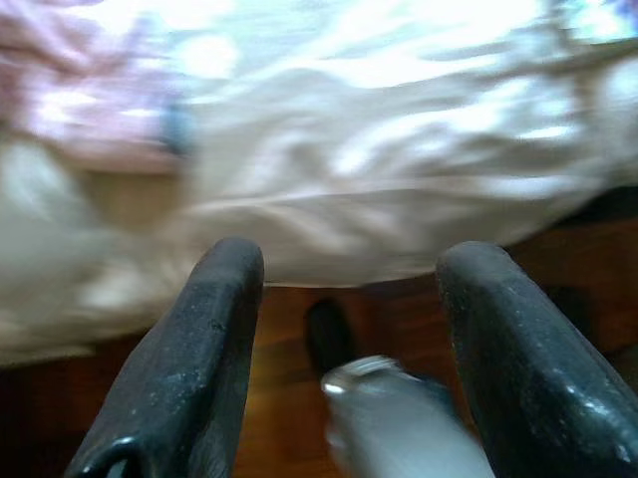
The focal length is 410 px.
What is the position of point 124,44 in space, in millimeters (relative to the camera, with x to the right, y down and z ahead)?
(-95, -92, 189)

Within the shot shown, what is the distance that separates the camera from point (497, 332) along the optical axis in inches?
2.71

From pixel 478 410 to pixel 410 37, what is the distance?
7.81 inches

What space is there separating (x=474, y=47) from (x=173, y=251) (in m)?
0.20

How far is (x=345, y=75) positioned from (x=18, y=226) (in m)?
0.19

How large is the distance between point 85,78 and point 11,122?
4.6 centimetres

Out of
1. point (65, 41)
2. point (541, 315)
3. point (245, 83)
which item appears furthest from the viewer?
point (245, 83)

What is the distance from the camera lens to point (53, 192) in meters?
0.20

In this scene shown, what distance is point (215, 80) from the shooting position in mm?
216

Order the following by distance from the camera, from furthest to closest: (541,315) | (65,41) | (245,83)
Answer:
(245,83) → (65,41) → (541,315)

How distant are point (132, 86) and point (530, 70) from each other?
20.4 centimetres

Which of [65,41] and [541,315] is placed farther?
[65,41]

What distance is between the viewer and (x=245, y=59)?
0.711 ft

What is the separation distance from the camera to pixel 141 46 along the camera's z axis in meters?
0.20

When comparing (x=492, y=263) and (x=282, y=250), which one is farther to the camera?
(x=282, y=250)

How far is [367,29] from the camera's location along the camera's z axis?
216mm

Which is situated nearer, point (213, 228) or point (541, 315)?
point (541, 315)

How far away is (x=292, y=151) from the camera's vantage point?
8.60 inches

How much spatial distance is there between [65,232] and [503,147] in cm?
24.3

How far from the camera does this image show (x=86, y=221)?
0.699 feet

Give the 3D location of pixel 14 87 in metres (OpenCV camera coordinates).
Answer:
(-0.145, -0.071, 0.186)

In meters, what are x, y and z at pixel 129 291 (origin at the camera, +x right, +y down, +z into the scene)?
(-0.114, 0.031, 0.235)

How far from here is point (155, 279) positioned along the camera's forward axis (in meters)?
0.23
